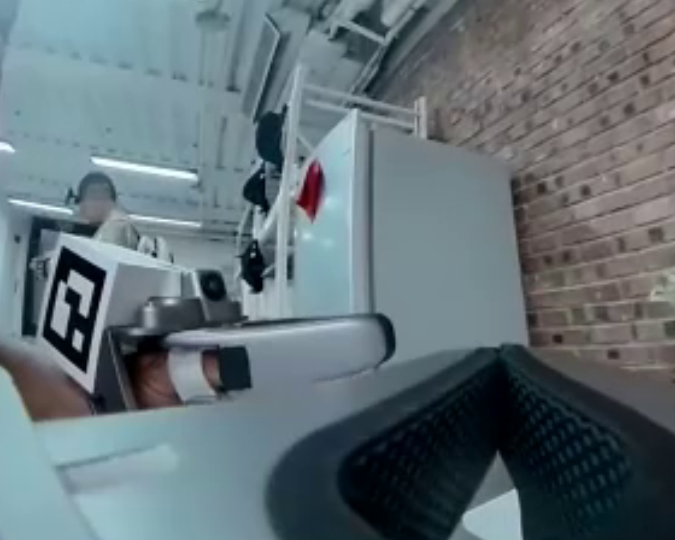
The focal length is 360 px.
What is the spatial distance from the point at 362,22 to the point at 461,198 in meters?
1.54

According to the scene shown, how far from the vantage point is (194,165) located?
5.11 metres

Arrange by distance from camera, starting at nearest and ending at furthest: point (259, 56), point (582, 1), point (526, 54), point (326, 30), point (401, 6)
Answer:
point (582, 1)
point (526, 54)
point (401, 6)
point (326, 30)
point (259, 56)

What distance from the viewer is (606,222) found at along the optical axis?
0.79 meters

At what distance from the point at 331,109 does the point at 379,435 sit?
62.60 inches

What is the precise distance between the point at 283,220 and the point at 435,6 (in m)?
1.40

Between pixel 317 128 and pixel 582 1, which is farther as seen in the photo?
pixel 317 128

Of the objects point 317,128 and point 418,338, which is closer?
point 418,338

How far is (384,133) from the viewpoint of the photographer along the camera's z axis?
90.9 centimetres

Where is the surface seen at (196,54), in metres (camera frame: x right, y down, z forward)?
(-1.234, -1.588, 2.773)

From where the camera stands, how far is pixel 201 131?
4078mm

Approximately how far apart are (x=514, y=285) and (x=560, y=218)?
0.25 metres

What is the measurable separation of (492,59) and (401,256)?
97.4 centimetres

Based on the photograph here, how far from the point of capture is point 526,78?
104.6cm

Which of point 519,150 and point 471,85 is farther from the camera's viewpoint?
point 471,85

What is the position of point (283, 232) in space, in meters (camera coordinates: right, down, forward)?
(-0.191, -0.127, 1.372)

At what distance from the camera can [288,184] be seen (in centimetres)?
138.6

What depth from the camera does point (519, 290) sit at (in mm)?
1024

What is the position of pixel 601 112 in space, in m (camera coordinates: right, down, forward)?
(0.703, -0.428, 0.763)

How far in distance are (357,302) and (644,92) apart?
2.937ft

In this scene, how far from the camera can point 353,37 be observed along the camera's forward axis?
6.574 feet

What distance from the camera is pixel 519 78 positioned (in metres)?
1.08

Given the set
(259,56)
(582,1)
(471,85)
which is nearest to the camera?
(582,1)
